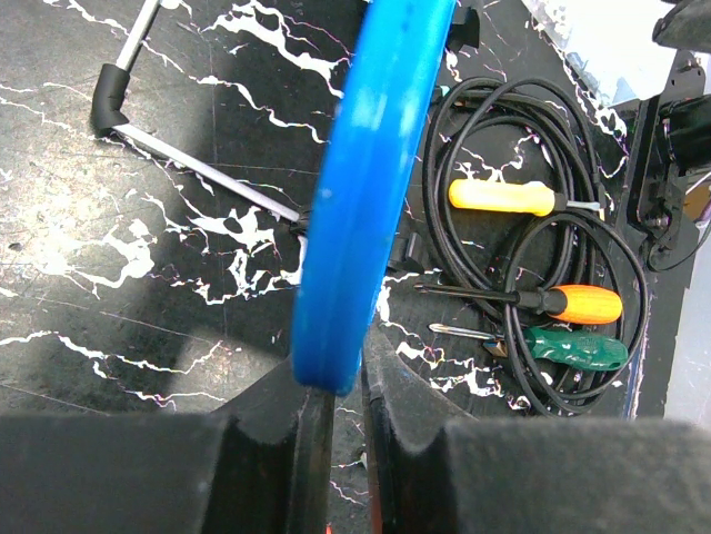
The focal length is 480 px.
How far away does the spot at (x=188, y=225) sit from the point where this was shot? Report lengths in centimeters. ~21.6 centimeters.
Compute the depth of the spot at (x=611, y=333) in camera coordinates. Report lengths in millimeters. ~376 millimeters.
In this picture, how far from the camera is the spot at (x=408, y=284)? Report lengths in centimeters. ~27.9 centimeters.
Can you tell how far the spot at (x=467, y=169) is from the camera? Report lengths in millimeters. ~307 millimeters.
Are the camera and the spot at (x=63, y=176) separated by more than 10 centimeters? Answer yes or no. Yes.
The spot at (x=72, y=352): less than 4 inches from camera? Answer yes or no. No.
